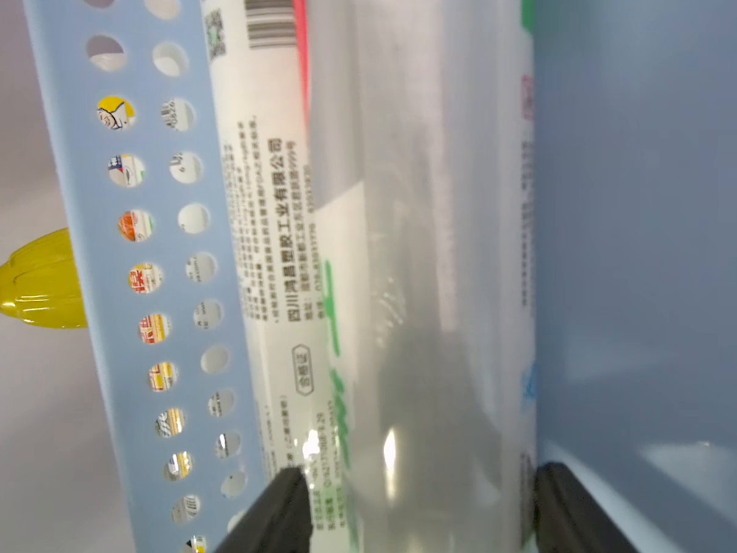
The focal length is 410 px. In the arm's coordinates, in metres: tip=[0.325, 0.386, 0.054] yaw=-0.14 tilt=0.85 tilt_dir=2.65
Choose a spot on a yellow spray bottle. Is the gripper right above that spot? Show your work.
Yellow spray bottle: pixel (32, 288)
Spot straight below the gripper: (420, 488)
Gap right in the picture: about -0.378 m
Gap up in the picture: about -0.024 m, ignoring height (the point only appears above the landing spot because of the viewpoint)
Picture right, in the arm's axes = (cos(yaw), sin(yaw)) = (cos(-0.14), sin(-0.14)) = (0.990, -0.140)
Picture up, in the arm's axes = (-sin(yaw), cos(yaw)) = (0.140, 0.990)
Move = gap right * picture right + gap up * picture up = -0.378 * (0.990, -0.140) + (-0.024) * (0.140, 0.990) = (-0.378, 0.029) m
New position = tip + move = (0.325, 0.386) + (-0.378, 0.029) = (-0.053, 0.415) m
Length of the move = sqrt((-0.378)^2 + 0.029^2) = 0.379 m
Lined up (within 0.02 m)? 0.379 >= 0.02, so no
